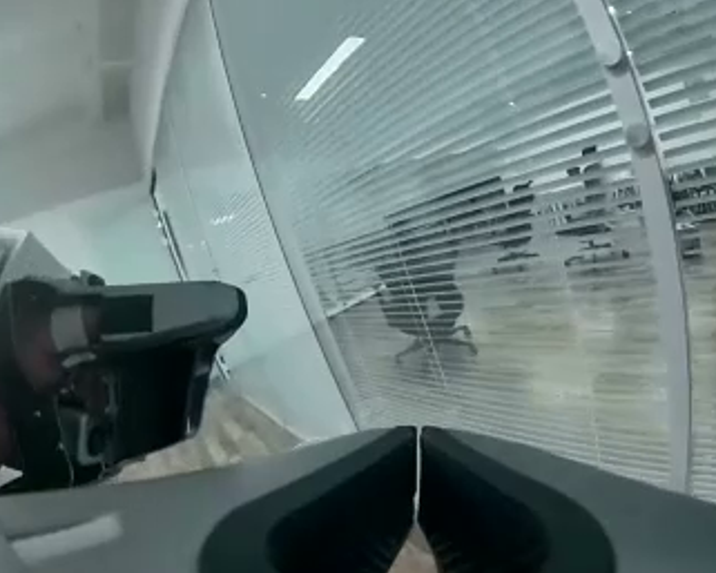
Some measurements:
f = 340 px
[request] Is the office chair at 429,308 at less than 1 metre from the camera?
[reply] yes
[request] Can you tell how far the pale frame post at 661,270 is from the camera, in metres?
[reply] 0.305
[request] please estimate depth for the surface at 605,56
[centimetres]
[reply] 27.3
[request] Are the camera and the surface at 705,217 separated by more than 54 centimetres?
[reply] no
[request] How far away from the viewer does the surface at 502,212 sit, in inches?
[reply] 17.9
